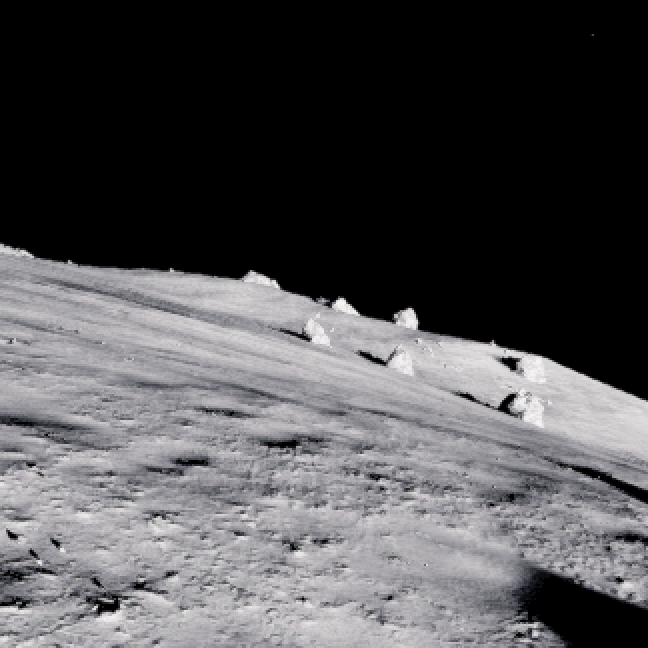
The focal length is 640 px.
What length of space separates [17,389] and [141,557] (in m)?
3.42

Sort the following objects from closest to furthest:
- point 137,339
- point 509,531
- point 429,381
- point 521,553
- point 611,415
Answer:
point 521,553 → point 509,531 → point 137,339 → point 429,381 → point 611,415

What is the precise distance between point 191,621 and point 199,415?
3.97 m

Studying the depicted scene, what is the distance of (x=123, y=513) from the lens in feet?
11.5

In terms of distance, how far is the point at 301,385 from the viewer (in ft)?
37.3

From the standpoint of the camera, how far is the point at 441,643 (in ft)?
9.42

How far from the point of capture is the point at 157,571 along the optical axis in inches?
114

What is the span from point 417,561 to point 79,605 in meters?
2.15

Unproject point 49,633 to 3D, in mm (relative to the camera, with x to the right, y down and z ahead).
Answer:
(-1045, 1173, 2205)

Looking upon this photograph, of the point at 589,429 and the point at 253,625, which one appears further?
the point at 589,429

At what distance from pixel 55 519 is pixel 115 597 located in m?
0.84

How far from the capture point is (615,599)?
400 centimetres

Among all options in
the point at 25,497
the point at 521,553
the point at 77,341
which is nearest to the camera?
the point at 25,497

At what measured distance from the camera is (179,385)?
25.5 feet

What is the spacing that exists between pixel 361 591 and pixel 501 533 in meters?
1.99

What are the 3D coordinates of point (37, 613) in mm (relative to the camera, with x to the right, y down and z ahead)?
(-1141, 1148, 2315)

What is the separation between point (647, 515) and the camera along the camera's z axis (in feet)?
21.9

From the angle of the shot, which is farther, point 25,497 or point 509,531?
point 509,531

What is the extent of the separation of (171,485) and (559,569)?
8.94ft

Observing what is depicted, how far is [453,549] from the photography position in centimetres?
422

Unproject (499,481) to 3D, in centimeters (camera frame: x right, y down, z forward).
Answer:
(180, 166, 662)

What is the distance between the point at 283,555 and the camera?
345 cm

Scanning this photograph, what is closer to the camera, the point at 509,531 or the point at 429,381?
the point at 509,531
